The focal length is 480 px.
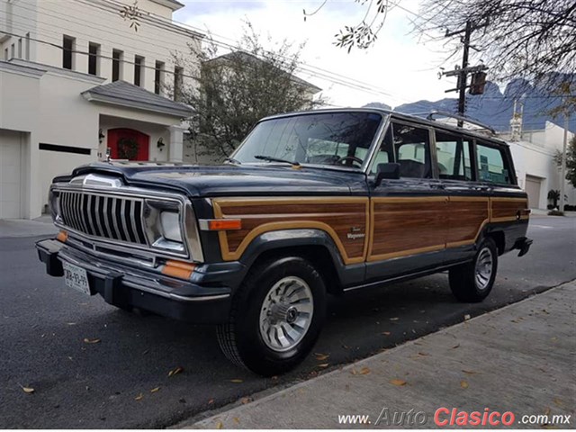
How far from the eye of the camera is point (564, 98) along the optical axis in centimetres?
707

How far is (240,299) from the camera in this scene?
3.04m

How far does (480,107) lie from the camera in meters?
7.61

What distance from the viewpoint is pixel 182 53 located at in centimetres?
2080

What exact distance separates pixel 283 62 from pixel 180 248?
55.7 feet

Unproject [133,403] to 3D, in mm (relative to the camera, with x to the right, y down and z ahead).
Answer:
(-949, 1154, 2945)

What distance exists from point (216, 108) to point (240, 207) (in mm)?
16073

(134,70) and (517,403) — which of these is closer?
(517,403)

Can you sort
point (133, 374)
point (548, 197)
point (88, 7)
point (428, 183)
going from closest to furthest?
1. point (133, 374)
2. point (428, 183)
3. point (88, 7)
4. point (548, 197)

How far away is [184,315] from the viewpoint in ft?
9.10

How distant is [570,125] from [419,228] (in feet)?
141

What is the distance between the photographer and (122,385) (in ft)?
10.5

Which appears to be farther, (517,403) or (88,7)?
(88,7)

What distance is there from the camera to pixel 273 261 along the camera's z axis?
3203 millimetres

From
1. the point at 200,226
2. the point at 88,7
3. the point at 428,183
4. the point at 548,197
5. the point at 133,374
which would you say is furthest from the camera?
the point at 548,197

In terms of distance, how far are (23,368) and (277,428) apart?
197cm

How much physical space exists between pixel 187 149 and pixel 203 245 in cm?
1795

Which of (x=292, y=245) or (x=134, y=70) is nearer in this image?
(x=292, y=245)

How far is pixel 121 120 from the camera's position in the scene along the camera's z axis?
56.1 feet

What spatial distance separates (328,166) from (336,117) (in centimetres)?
57

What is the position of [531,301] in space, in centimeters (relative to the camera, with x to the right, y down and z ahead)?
(300, 105, 591)

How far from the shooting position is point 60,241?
13.2 feet

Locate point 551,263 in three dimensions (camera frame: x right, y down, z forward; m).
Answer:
(5.28, 0.95, 9.61)
